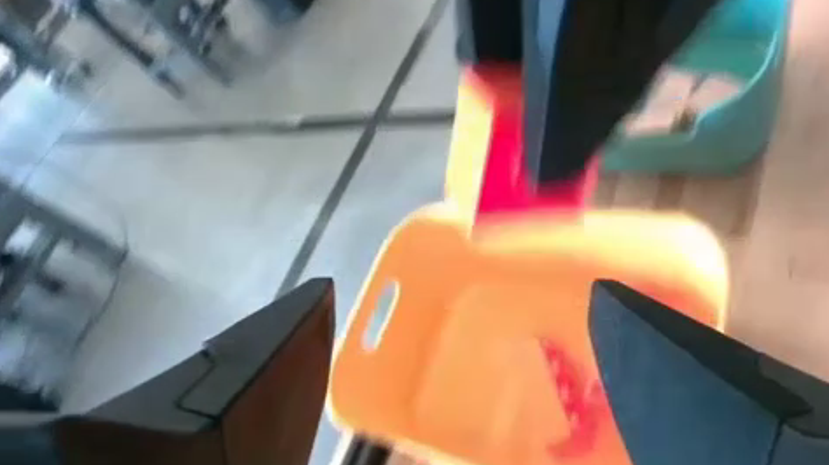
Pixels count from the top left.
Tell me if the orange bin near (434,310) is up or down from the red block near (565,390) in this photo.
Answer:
Up
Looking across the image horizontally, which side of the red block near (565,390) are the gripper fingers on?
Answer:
Left
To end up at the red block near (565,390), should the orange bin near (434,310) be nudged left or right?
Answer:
Right
